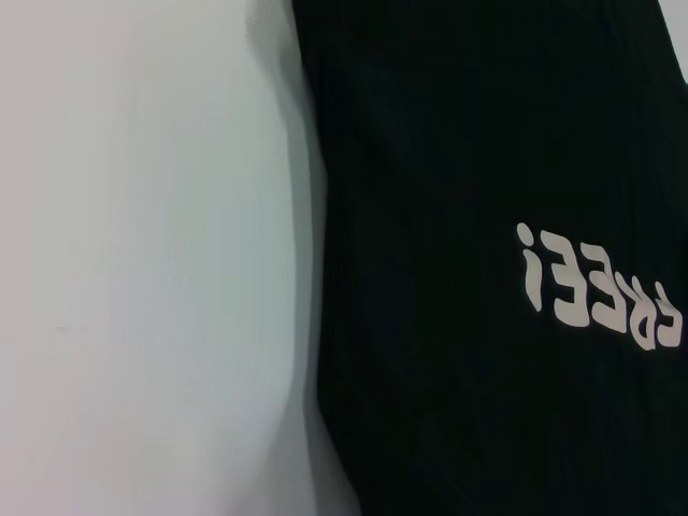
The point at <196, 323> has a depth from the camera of 0.201 m.
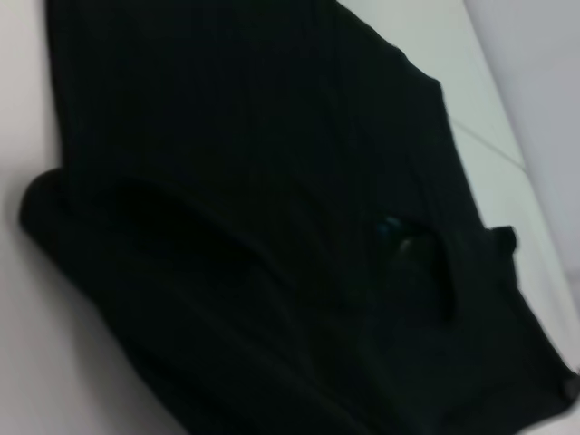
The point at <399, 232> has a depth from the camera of 0.428 m.
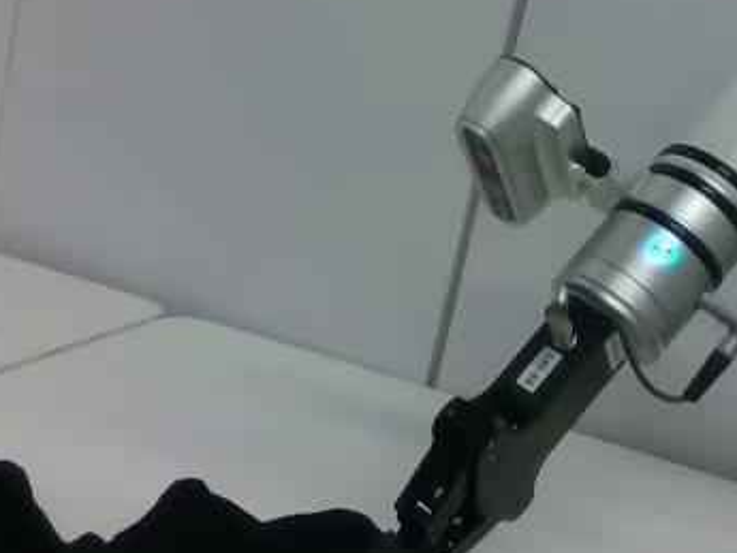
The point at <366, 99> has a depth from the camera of 0.867 m.
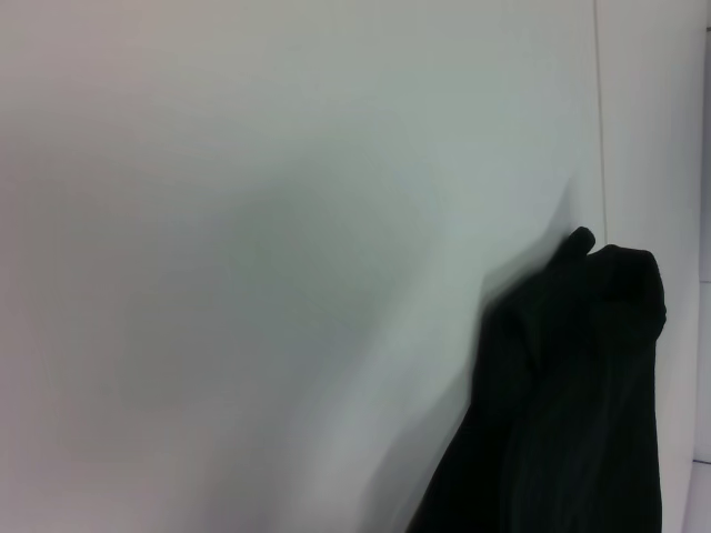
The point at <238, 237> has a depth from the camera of 0.122 m.
